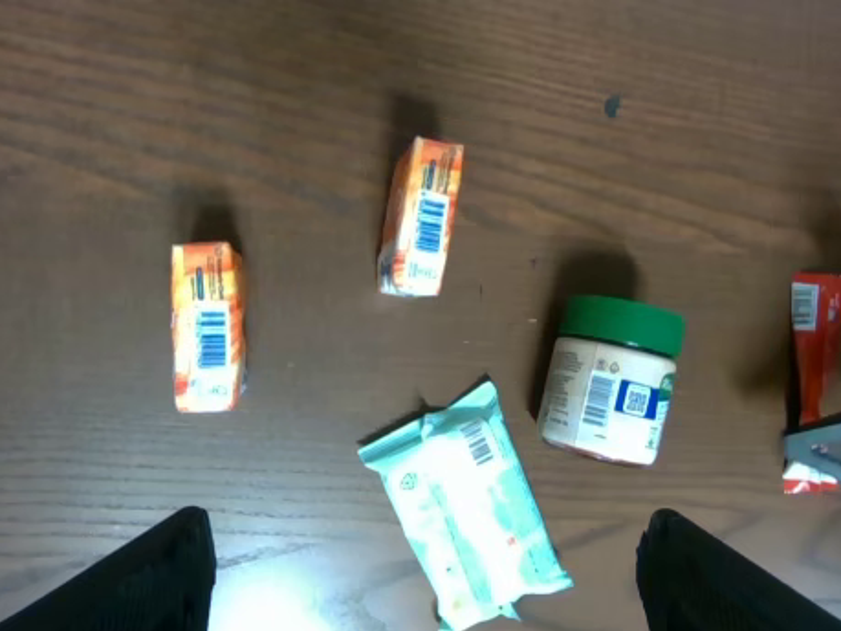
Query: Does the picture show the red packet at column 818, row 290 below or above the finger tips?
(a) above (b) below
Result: a
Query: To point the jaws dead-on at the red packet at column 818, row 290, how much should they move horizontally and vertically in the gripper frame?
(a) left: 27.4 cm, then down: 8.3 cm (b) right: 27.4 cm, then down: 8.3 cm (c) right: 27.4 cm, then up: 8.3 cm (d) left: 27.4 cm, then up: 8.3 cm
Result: b
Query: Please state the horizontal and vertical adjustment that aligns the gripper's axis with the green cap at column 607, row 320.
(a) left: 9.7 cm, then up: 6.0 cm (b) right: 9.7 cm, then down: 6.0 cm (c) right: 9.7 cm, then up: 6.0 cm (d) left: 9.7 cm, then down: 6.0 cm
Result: b
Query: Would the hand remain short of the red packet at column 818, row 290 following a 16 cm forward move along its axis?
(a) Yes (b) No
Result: a
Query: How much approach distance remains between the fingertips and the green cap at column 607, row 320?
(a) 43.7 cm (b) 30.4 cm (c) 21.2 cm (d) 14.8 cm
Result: c
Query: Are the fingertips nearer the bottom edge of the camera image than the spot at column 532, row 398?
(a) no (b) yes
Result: b
